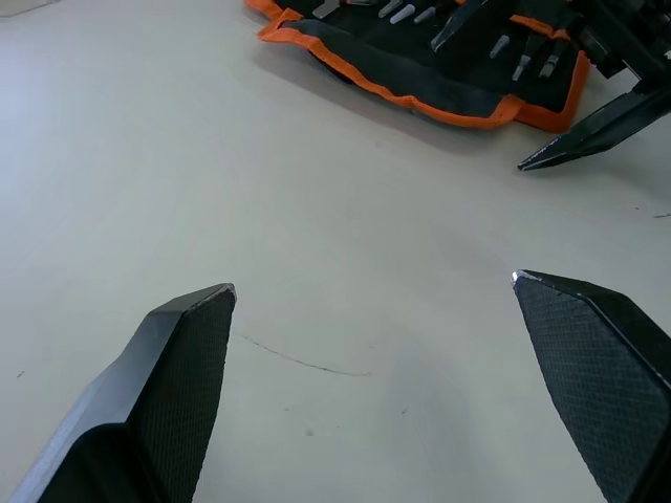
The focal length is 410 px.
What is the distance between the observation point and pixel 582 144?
0.201 meters

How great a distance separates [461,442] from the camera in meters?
0.131

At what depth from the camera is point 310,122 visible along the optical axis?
8.72 inches

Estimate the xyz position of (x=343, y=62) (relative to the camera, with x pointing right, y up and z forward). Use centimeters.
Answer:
(0.4, 10.3, 22.6)

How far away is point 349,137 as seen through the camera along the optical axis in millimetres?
217

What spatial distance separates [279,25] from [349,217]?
0.137 metres

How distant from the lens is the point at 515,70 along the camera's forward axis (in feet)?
0.800

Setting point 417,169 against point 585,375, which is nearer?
point 585,375

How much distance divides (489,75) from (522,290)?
18.5 cm

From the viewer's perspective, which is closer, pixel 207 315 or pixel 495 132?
pixel 207 315

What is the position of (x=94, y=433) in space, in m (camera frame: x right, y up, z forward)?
(-0.033, -0.025, 0.055)

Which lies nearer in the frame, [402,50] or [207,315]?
[207,315]

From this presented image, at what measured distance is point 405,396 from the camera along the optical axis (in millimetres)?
141

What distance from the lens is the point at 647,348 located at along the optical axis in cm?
6.2

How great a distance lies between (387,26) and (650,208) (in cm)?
18.4

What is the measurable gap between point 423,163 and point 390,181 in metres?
0.023

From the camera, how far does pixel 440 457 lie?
0.129m

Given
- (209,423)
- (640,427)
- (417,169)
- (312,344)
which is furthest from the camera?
(417,169)

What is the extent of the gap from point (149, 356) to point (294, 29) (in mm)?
218

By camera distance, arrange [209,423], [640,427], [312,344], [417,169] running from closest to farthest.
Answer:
1. [640,427]
2. [209,423]
3. [312,344]
4. [417,169]

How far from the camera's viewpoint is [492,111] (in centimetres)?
21.9

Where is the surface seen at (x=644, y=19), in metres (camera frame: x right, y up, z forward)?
(0.139, 0.104, 0.184)

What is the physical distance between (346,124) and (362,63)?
0.120 ft
